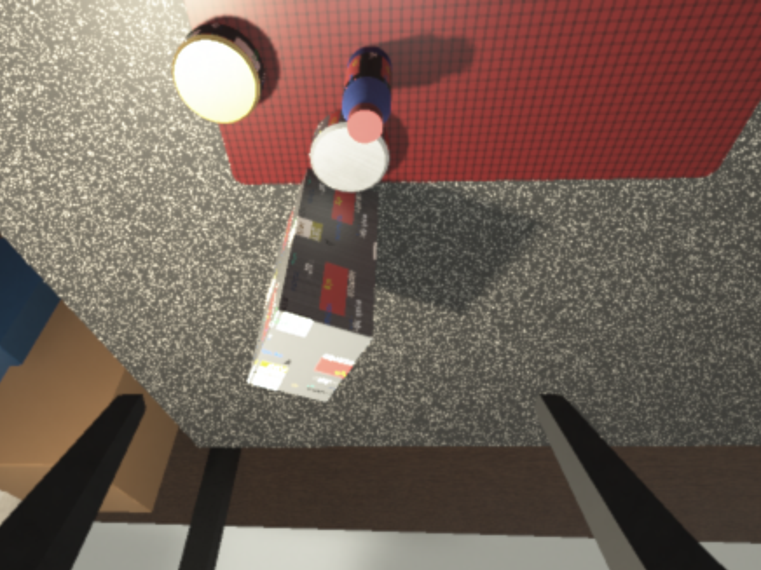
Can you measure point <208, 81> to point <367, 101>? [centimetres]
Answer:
17
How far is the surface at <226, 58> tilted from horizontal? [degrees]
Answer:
1
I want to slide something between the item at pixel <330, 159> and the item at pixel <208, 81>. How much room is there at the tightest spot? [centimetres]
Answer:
7
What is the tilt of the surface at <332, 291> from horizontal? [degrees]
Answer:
90
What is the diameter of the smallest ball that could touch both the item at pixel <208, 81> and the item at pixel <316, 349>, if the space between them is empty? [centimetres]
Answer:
9
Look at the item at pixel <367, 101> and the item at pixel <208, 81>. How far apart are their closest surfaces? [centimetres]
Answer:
8
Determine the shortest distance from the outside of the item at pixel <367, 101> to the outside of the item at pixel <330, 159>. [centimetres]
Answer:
2
